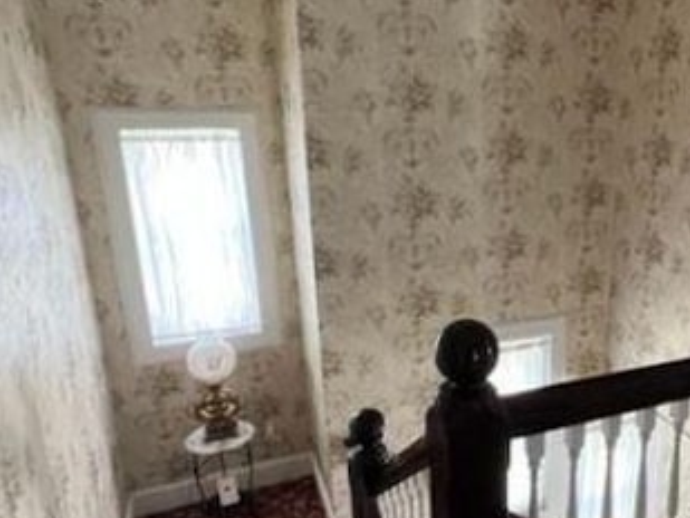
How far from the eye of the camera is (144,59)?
10.7 feet

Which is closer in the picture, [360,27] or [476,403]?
[476,403]

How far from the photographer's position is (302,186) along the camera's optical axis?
3.04 metres

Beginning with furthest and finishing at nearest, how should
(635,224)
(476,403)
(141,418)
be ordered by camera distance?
(141,418) → (635,224) → (476,403)

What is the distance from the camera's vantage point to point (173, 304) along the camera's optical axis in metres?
3.62

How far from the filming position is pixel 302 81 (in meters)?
2.79

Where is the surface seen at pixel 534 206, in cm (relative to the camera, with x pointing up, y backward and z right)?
(29, -318, 104)

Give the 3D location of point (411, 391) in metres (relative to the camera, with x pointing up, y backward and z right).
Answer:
(-0.71, -3.23, 0.38)

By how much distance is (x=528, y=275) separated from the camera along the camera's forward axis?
3262mm

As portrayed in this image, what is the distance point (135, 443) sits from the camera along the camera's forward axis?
3.71 m

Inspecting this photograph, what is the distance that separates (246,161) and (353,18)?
1025 mm

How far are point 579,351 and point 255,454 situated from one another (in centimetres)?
202

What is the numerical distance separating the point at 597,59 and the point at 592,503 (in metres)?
2.51

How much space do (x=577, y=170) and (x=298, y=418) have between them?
2.21 meters

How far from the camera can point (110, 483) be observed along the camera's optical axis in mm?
3238

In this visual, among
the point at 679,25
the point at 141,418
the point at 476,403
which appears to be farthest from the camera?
the point at 141,418

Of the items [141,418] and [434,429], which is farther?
[141,418]

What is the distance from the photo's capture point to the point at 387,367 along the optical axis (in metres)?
3.17

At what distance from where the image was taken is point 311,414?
3754 millimetres

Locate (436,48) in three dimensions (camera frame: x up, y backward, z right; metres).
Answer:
(1.00, -2.88, 0.45)

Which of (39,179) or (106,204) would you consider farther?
(106,204)

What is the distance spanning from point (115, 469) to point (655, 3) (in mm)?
3576

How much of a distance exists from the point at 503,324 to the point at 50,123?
2.31 metres
